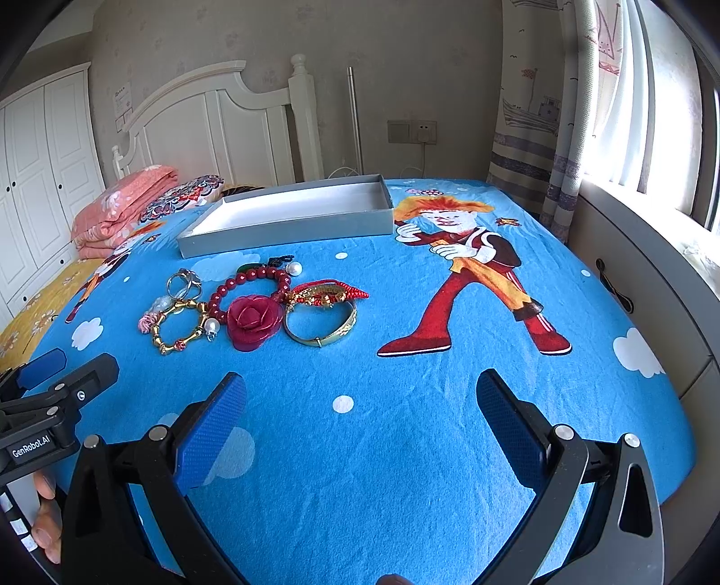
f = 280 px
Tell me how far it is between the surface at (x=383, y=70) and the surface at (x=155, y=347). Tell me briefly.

From the surface at (x=383, y=70) to the surface at (x=155, y=347) it is 101.0 cm.

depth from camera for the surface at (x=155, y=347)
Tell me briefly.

From the lens, the surface at (x=155, y=347) is about 19.9 cm away.

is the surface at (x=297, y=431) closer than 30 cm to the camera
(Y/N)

Y.

